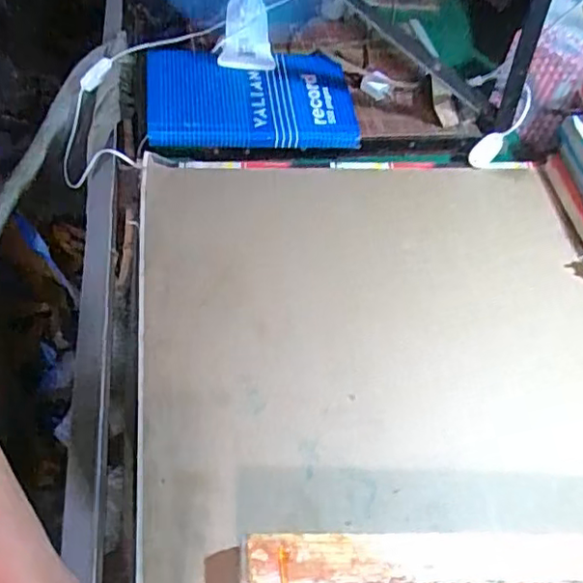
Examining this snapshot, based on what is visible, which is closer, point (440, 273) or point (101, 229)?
point (440, 273)

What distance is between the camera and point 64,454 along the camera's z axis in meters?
0.992

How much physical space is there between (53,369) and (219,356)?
1.554 ft

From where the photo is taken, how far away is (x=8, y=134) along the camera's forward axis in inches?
71.13

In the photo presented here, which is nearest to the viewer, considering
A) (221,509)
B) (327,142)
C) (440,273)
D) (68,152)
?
(221,509)

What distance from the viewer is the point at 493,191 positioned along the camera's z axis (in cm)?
81.7

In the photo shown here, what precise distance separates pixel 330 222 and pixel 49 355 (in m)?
0.529

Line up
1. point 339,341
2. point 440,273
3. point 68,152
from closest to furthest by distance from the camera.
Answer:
point 339,341 < point 440,273 < point 68,152

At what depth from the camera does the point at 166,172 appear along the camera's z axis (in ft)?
2.544

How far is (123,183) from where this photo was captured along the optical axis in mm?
800

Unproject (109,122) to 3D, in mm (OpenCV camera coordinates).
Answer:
(-266, -248, 855)

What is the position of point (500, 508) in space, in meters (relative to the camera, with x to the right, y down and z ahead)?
(0.189, 0.197, 0.562)

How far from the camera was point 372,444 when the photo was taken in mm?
590

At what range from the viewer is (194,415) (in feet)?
1.890

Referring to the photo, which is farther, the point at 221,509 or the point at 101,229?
the point at 101,229

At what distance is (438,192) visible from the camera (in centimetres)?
81.3

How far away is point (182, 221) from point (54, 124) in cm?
33.1

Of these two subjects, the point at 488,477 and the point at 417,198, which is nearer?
the point at 488,477

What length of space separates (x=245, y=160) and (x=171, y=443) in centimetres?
41.6

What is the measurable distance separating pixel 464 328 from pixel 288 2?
2.045ft

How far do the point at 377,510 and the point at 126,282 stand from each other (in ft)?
1.422

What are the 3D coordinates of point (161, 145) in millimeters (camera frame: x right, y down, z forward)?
(-170, -191, 770)

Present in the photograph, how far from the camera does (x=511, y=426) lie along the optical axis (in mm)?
619
